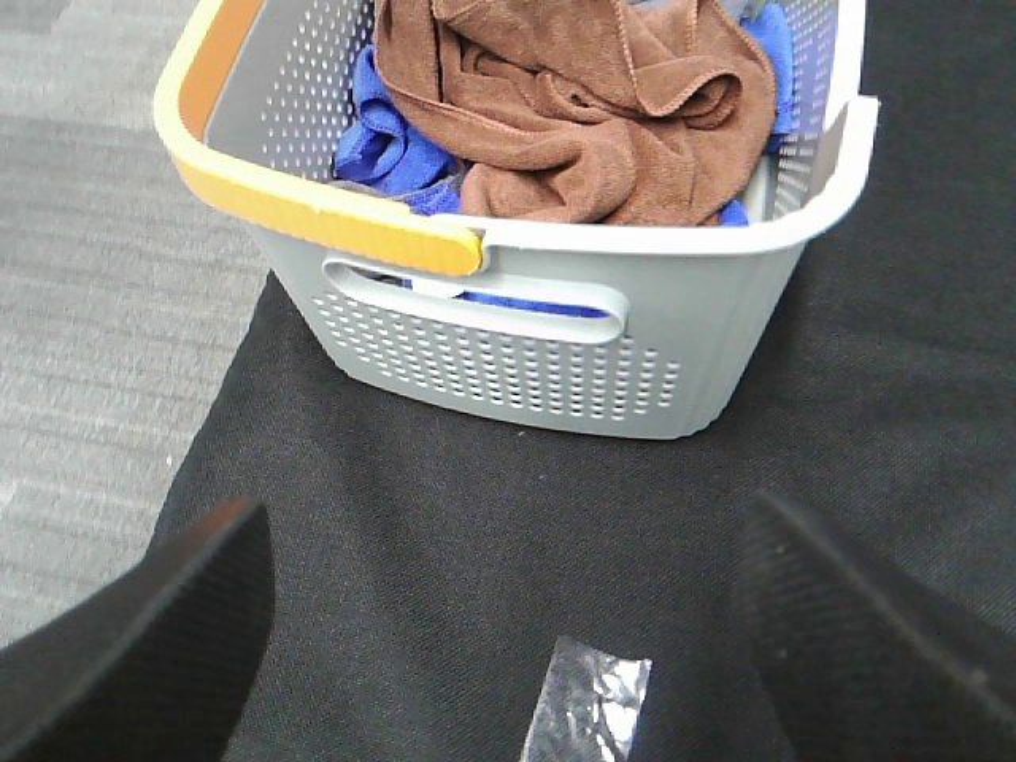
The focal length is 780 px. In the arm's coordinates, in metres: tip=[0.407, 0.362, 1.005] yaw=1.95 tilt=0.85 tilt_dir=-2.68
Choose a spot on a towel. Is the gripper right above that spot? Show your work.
Towel: at (588, 111)
Going straight down, the gripper lands at: (550, 692)
Error right in the image ≈ 0.029 m
Error up in the image ≈ 0.274 m
Image right, in the arm's axes = (cos(yaw), sin(yaw)) = (cos(1.95), sin(1.95)) = (-0.370, 0.929)
Image up, in the arm's axes = (-sin(yaw), cos(yaw)) = (-0.929, -0.370)
Move = error right · image right + error up · image up = 0.029 · (-0.370, 0.929) + 0.274 · (-0.929, -0.370) = (-0.265, -0.074) m
New position = tip + move = (0.407, 0.362) + (-0.265, -0.074) = (0.142, 0.288) m
Distance to move = √((-0.265)² + (-0.074)²) = 0.275 m
Lined up (within 0.02 m)? 0.275 ≥ 0.02, so no
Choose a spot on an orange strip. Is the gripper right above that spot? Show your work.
Orange strip: at (319, 215)
Going straight down, the gripper lands at: (550, 692)
Error right in the image ≈ -0.070 m
Error up in the image ≈ 0.137 m
Image right, in the arm's axes = (cos(yaw), sin(yaw)) = (cos(1.95), sin(1.95)) = (-0.370, 0.929)
Image up, in the arm's axes = (-sin(yaw), cos(yaw)) = (-0.929, -0.370)
Move = error right · image right + error up · image up = -0.070 · (-0.370, 0.929) + 0.137 · (-0.929, -0.370) = (-0.101, -0.116) m
New position = tip + move = (0.407, 0.362) + (-0.101, -0.116) = (0.306, 0.246) m
Distance to move = √((-0.101)² + (-0.116)²) = 0.154 m
Lined up (within 0.02 m)? 0.154 ≥ 0.02, so no
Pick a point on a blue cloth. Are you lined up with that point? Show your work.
Blue cloth: at (383, 134)
Going straight down, the gripper lands at: (550, 692)
Error right in the image ≈ -0.090 m
Error up in the image ≈ 0.299 m
Image right, in the arm's axes = (cos(yaw), sin(yaw)) = (cos(1.95), sin(1.95)) = (-0.370, 0.929)
Image up, in the arm's axes = (-sin(yaw), cos(yaw)) = (-0.929, -0.370)
Move = error right · image right + error up · image up = -0.090 · (-0.370, 0.929) + 0.299 · (-0.929, -0.370) = (-0.244, -0.194) m
New position = tip + move = (0.407, 0.362) + (-0.244, -0.194) = (0.163, 0.168) m
Distance to move = √((-0.244)² + (-0.194)²) = 0.312 m
Lined up (within 0.02 m)? 0.312 ≥ 0.02, so no
